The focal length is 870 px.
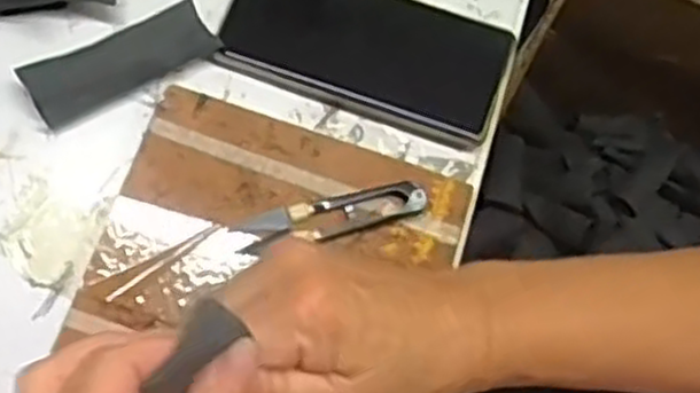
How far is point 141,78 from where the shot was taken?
476 millimetres

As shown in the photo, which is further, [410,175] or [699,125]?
[699,125]

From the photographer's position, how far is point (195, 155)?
1.528ft

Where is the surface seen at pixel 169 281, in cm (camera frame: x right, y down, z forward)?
(-9.2, 4.3, 44.6)

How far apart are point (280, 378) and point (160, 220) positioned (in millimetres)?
180

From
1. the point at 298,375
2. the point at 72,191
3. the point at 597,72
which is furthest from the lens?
the point at 597,72

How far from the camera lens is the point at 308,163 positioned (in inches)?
18.46

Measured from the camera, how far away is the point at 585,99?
998 mm

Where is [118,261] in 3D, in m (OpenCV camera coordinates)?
(-0.119, 0.033, 0.450)

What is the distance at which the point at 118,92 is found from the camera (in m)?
0.474

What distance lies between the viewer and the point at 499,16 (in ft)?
1.669

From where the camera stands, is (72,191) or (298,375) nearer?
(298,375)

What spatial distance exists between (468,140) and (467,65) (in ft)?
0.147

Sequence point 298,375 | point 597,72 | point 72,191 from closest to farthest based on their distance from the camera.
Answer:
point 298,375
point 72,191
point 597,72

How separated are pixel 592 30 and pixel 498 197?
211 millimetres

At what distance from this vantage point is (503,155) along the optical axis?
1.019m

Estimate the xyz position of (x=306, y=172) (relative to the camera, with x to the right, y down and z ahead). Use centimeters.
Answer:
(-2.3, -1.3, 46.8)

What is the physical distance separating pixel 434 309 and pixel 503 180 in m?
0.700

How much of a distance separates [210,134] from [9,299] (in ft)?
0.438

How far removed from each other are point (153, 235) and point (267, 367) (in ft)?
0.580

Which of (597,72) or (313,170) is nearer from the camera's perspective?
(313,170)

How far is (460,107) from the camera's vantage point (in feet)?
1.591

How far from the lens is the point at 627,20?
891 millimetres
